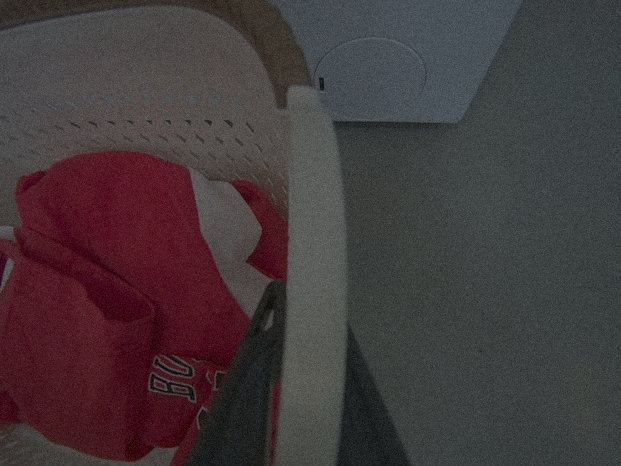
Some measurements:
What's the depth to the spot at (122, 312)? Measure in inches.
5.2 inches
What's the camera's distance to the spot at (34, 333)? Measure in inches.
5.2 inches
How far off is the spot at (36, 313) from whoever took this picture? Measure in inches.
5.2 inches
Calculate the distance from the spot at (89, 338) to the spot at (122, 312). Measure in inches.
0.6 inches
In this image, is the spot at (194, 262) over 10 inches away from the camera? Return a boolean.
false
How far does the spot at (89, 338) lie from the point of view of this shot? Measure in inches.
5.0 inches
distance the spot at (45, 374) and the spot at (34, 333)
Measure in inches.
0.7 inches
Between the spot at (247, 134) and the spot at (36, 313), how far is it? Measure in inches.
4.9 inches
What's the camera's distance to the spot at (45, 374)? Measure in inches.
5.2 inches
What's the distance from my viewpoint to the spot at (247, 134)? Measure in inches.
5.5 inches
